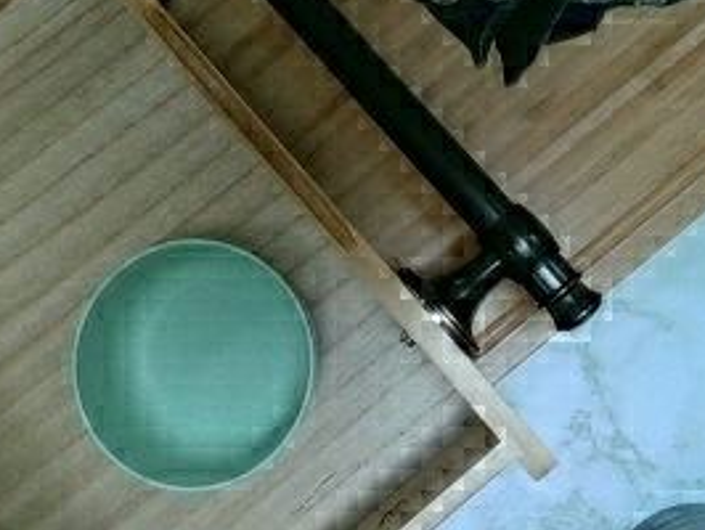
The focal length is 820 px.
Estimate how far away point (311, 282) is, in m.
0.43
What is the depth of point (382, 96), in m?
0.37
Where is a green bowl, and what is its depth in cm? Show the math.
Location: (194, 337)
Edges: (131, 473), (255, 257)
Apparent span = √((255 − 131)² + (473 − 257)²) = 249 px
Actual span ≈ 11.9 cm
Depth = focal length × actual span ÷ apparent span = 820 × 11.9 ÷ 249 = 39.2 cm
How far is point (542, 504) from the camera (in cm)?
43.0
